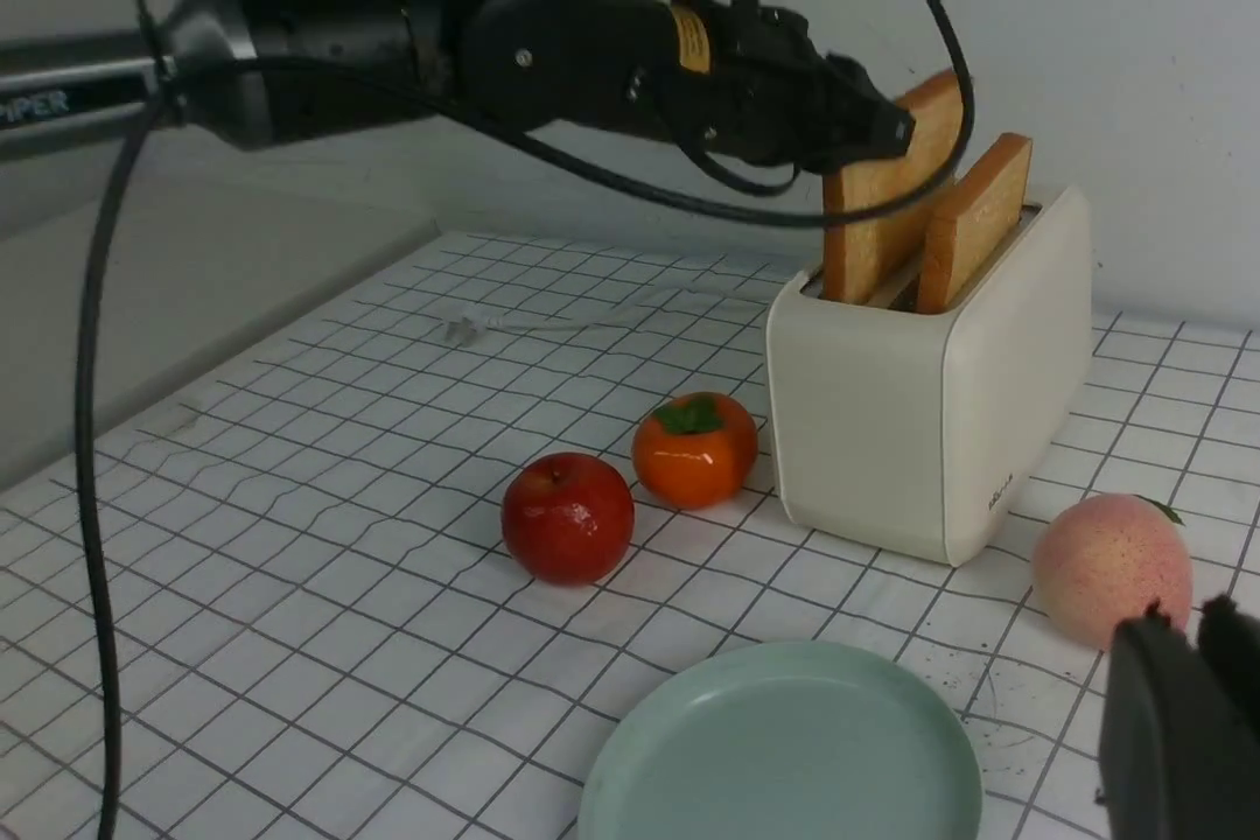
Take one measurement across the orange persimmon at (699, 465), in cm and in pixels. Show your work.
Real size ≈ 7.9 cm
Edge pixels: (682, 396), (710, 505)
Size in pixels = √((710 − 682)² + (505 − 396)²) = 113 px
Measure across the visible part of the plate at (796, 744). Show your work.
Real size ≈ 17.7 cm
Edge pixels: (609, 740), (967, 740)
Size in pixels = 967 − 609 = 358 px
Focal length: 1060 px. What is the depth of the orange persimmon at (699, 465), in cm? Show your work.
Distance from the camera = focal length × real size / size in pixels = 1060 × 7.9 / 113 = 74.1 cm
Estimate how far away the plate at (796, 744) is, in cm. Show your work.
Distance from the camera = focal length × real size / size in pixels = 1060 × 17.7 / 358 = 52.4 cm
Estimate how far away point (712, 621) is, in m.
0.617
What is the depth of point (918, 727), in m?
0.521
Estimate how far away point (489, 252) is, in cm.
118.1
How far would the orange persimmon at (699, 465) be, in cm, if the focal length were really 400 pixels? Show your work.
Distance from the camera = focal length × real size / size in pixels = 400 × 7.9 / 113 = 28.0 cm
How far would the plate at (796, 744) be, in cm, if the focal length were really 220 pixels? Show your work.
Distance from the camera = focal length × real size / size in pixels = 220 × 17.7 / 358 = 10.9 cm
